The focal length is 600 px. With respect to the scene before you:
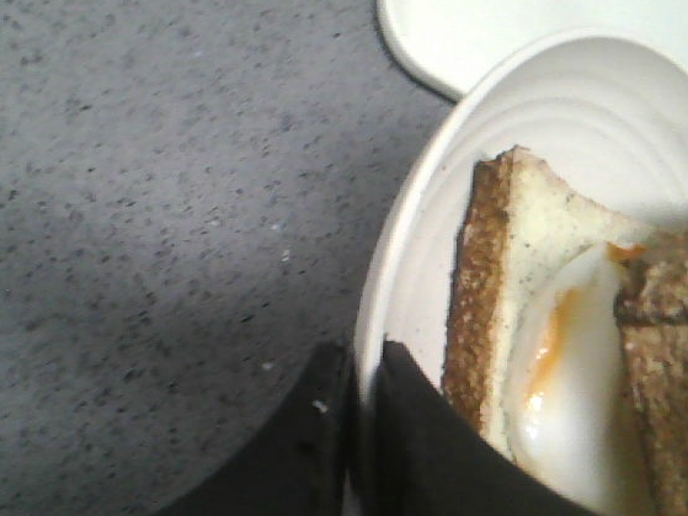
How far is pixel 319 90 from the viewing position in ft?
0.831

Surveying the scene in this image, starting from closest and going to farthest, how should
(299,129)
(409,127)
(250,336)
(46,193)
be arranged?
(46,193), (250,336), (299,129), (409,127)

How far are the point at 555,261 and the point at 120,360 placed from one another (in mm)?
137

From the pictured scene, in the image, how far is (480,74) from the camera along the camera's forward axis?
0.303 metres

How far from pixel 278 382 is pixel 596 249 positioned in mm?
116

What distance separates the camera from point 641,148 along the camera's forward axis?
0.193m

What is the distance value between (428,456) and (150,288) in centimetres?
14.8

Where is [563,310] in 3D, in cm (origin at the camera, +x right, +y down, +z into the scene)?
(5.9, 1.4, 16.3)

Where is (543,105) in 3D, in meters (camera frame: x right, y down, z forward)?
(0.057, -0.044, 0.171)

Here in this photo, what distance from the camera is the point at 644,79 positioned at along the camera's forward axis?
17.5 cm

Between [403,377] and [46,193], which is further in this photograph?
[46,193]

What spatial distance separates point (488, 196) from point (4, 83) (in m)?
0.156

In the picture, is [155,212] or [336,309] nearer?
[155,212]

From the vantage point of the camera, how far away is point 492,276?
0.158m

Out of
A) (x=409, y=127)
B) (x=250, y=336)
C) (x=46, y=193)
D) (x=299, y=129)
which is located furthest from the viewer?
(x=409, y=127)

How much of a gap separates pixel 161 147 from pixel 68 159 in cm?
3.1

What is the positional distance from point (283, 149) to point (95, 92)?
2.73 inches

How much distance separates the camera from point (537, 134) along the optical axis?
0.176 meters

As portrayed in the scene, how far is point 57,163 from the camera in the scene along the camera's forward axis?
198 mm

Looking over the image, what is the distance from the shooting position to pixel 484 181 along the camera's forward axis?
0.165 metres

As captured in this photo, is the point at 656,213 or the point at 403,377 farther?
the point at 656,213

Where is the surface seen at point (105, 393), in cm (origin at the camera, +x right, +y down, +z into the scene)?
(-7.4, 4.2, 19.2)

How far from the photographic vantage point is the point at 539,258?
0.534 ft
